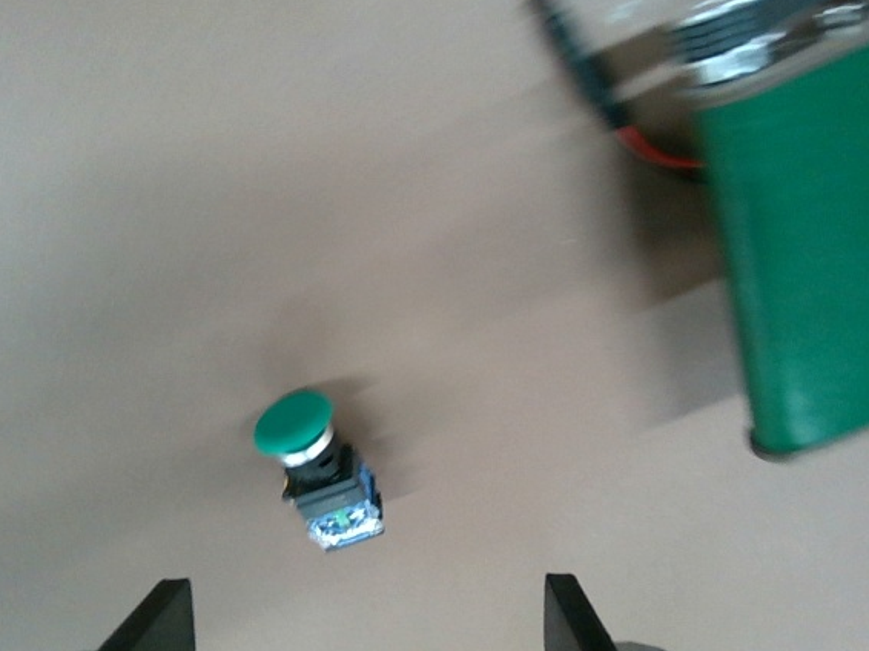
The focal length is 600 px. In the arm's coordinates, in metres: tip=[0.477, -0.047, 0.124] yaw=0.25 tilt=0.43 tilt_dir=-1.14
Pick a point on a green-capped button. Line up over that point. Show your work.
Green-capped button: at (298, 418)
Where the gripper would land: (362, 356)
Error right in the picture ≈ -0.031 m
Error up in the picture ≈ -0.019 m
Picture right, in the arm's axes = (cos(yaw), sin(yaw)) = (cos(0.25), sin(0.25)) = (0.969, 0.247)
Picture up, in the arm's axes = (-sin(yaw), cos(yaw)) = (-0.247, 0.969)
Move = error right × picture right + error up × picture up = -0.031 × (0.969, 0.247) + (-0.019) × (-0.247, 0.969) = (-0.025, -0.026) m
New position = tip + move = (0.477, -0.047) + (-0.025, -0.026) = (0.452, -0.073) m
Distance to move = √((-0.025)² + (-0.026)²) = 0.036 m
Lined up already (within 0.02 m)? 0.036 ≥ 0.02, so no
